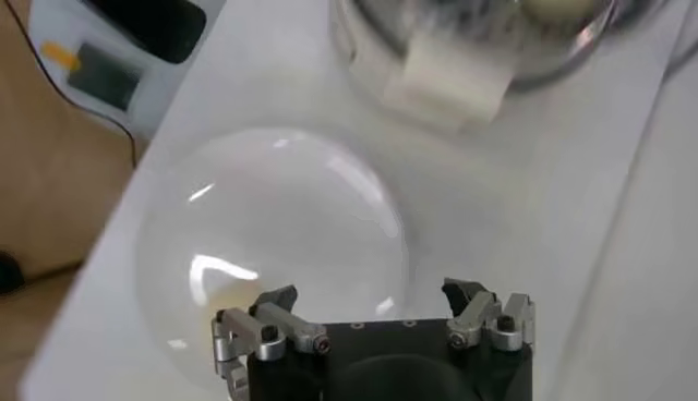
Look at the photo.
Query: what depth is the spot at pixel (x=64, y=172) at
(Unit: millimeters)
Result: 1067 millimeters.
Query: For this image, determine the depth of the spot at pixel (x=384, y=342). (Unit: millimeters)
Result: 150 millimeters.
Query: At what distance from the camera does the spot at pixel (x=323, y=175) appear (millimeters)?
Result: 436 millimeters.
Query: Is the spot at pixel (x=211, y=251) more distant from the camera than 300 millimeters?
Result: Yes.
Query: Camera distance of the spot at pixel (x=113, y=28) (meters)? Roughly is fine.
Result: 0.87 meters.
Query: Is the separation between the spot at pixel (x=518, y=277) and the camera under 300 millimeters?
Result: No.
